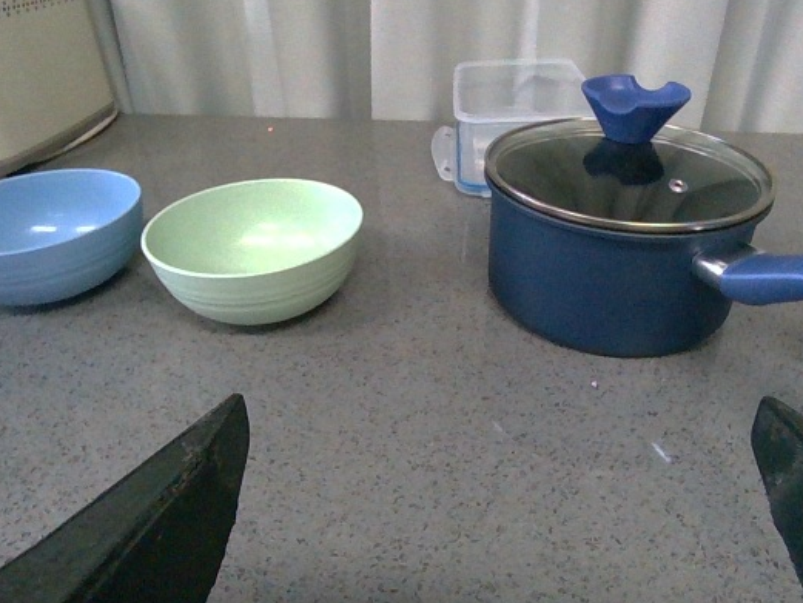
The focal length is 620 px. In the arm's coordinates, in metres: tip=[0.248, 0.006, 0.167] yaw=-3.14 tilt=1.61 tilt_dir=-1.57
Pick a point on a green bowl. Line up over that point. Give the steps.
Green bowl: pixel (255, 252)
Going straight down, the gripper lands: below the image
Offset right in the image ≈ -0.141 m
Offset up in the image ≈ 0.308 m
Image right, in the arm's axes = (cos(yaw), sin(yaw)) = (cos(-3.14), sin(-3.14)) = (-1.000, -0.002)
Image up, in the arm's axes = (-sin(yaw), cos(yaw)) = (0.002, -1.000)
Move = offset right * image right + offset up * image up = -0.141 * (-1.000, -0.002) + 0.308 * (0.002, -1.000) = (0.142, -0.308) m
Target = tip + move = (0.248, 0.006) + (0.142, -0.308) = (0.390, -0.302) m
Length of the move = sqrt(0.142^2 + (-0.308)^2) = 0.339 m
Lined up to begin with (within 0.02 m)? 0.339 >= 0.02, so no
